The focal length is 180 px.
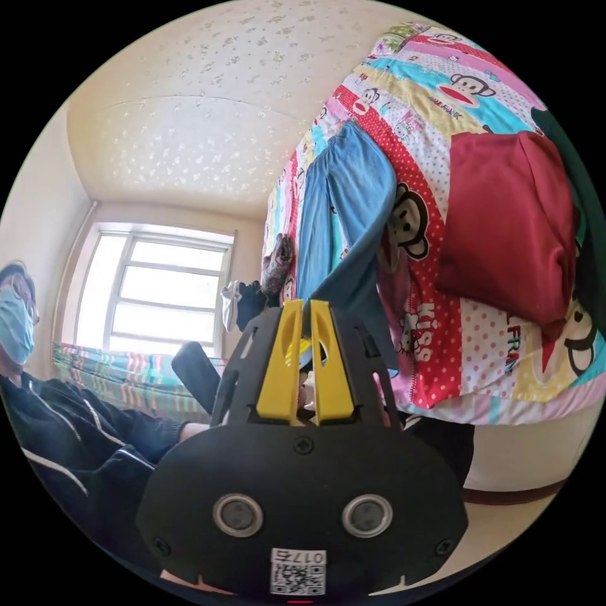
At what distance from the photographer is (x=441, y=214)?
19.0cm

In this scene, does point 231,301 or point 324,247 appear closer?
point 324,247

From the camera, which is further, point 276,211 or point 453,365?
point 276,211

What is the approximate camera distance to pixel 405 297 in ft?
0.80

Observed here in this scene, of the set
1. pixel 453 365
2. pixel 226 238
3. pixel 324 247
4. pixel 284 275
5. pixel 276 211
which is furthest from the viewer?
pixel 226 238

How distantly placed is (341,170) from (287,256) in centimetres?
35.3

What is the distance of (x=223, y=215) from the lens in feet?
4.74

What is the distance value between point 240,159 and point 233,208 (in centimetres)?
54.2

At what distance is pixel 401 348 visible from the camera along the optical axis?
237 mm

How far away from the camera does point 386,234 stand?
296 mm

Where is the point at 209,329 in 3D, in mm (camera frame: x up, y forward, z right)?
(-175, 1363, -799)

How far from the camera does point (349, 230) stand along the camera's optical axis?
1.256ft

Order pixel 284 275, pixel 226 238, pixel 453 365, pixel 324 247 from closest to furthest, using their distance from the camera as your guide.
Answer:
pixel 453 365, pixel 324 247, pixel 284 275, pixel 226 238

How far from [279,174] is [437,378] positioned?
145.7 cm

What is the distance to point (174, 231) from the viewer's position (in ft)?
4.13

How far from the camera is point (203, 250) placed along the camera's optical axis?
1477 millimetres

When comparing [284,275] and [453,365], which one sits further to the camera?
[284,275]

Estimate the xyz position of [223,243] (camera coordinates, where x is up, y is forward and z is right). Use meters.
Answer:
(0.632, 1.539, -0.774)

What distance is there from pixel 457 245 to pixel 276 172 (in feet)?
4.45

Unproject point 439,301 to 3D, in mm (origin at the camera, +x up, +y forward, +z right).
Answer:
(10, 195, 179)

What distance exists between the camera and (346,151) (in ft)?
1.31

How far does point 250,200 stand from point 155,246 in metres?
0.99

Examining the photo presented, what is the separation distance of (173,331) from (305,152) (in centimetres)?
154.0
